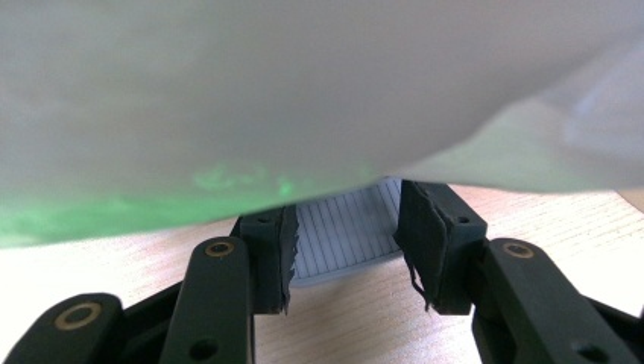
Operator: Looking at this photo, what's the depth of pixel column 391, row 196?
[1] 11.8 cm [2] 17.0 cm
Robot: 1
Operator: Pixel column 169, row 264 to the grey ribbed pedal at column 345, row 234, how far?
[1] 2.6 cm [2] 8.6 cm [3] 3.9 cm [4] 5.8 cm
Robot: 4
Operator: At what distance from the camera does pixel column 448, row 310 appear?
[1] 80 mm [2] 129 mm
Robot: 1
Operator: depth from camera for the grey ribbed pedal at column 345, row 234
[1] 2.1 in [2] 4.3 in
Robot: 2
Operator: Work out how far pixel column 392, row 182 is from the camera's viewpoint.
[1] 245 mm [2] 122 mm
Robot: 2
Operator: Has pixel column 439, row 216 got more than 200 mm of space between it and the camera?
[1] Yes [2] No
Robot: 2
